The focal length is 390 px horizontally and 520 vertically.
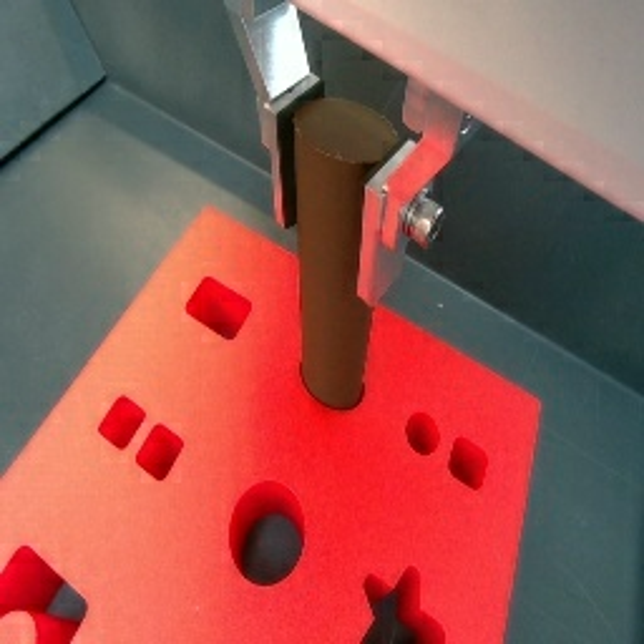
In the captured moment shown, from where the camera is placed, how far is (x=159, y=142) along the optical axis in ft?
1.200

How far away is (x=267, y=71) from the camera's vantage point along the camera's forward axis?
0.412 ft

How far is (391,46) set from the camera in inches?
2.98

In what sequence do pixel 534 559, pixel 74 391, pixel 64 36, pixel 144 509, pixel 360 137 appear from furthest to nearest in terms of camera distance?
pixel 64 36, pixel 534 559, pixel 74 391, pixel 144 509, pixel 360 137

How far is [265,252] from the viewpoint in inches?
9.89

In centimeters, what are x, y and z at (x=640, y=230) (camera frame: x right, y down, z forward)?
(19.6, -4.1, 23.5)

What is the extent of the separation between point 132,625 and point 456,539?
147 millimetres

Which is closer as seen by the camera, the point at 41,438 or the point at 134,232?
the point at 41,438

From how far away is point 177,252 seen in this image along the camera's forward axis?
248 millimetres

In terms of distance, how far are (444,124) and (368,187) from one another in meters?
0.024

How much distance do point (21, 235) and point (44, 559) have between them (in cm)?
22.3

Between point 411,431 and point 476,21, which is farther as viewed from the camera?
point 411,431

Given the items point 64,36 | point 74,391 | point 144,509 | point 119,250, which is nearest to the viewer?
point 144,509

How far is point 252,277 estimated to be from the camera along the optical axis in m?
0.242

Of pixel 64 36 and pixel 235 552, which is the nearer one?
pixel 235 552

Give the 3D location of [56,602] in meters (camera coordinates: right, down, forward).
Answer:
(-0.136, 0.111, 0.205)

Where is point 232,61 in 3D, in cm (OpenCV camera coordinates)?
(-6.6, -15.7, 31.5)

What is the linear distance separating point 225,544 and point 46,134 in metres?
0.348

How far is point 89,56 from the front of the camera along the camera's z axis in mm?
389

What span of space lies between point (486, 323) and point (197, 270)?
0.212 metres

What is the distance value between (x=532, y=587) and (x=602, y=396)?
0.122 metres

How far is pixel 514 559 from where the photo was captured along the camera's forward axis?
18.2 centimetres

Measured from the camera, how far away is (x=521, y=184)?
0.256 m
